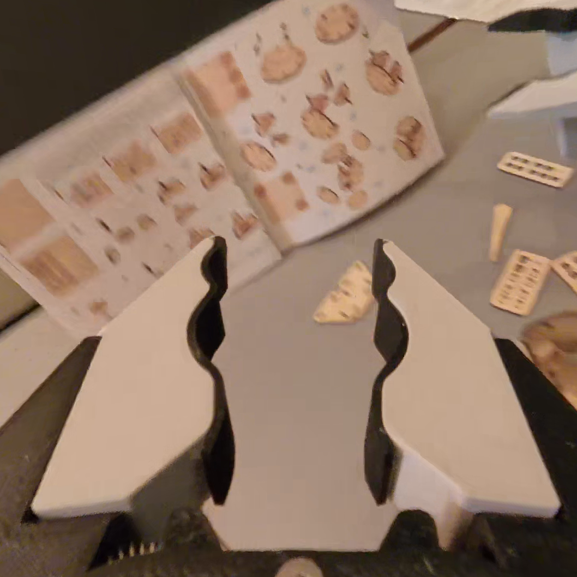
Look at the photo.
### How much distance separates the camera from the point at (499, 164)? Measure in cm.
Relative to the camera, the point at (499, 164) sits at a depth of 38.0 centimetres.

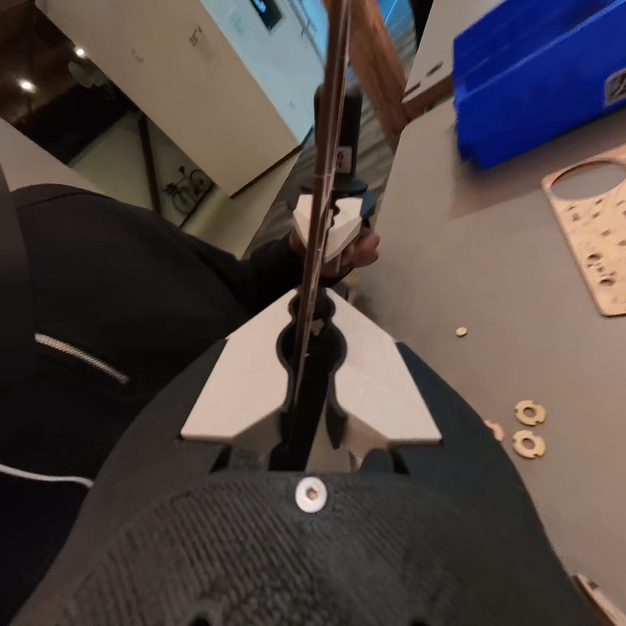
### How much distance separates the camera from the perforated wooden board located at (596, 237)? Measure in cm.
Relative to the camera, the perforated wooden board located at (596, 237) sits at a depth of 22.5 centimetres.

